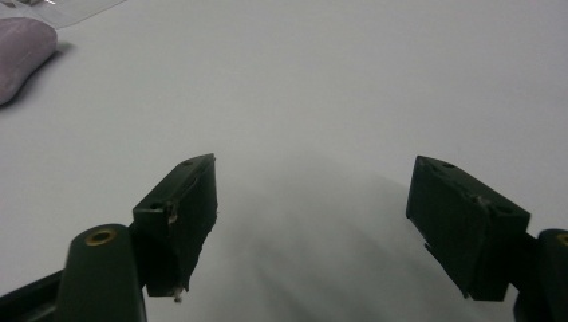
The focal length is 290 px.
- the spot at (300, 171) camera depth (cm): 16.4
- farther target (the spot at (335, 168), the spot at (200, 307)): spot at (335, 168)
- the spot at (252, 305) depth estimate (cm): 12.3
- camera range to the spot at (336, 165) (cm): 16.5
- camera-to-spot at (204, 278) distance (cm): 13.1
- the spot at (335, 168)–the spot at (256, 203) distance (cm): 4.8
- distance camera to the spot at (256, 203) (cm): 15.4
